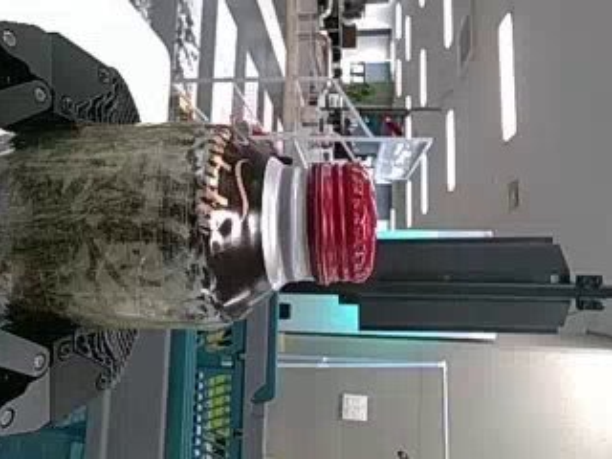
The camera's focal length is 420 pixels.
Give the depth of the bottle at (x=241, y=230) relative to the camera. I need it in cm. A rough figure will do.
12
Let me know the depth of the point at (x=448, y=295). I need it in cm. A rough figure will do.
141
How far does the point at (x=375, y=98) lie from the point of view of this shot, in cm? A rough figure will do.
722
